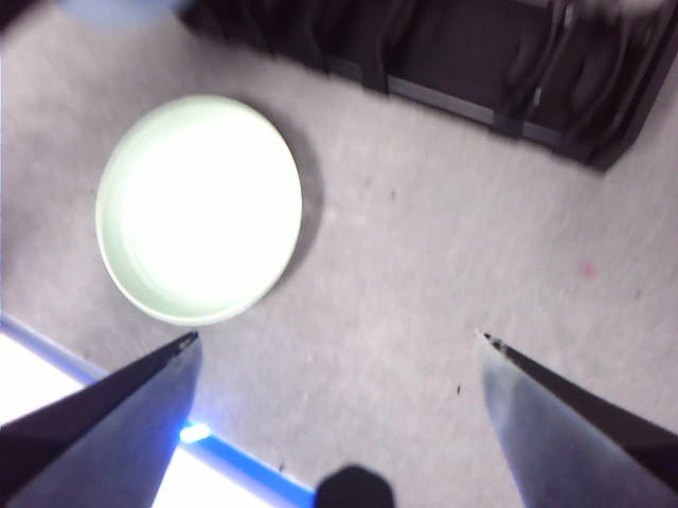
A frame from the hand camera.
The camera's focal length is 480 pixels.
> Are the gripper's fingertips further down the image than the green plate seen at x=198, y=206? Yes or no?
Yes.
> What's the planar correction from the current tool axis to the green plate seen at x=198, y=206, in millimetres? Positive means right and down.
-138, 49
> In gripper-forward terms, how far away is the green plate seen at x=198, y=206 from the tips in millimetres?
317
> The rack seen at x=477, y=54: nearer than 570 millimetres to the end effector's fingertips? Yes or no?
Yes.
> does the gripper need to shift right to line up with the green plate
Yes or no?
No.
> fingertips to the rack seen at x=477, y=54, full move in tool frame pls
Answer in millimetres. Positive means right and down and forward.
106, -82, 304
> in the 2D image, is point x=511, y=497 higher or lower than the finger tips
Lower.
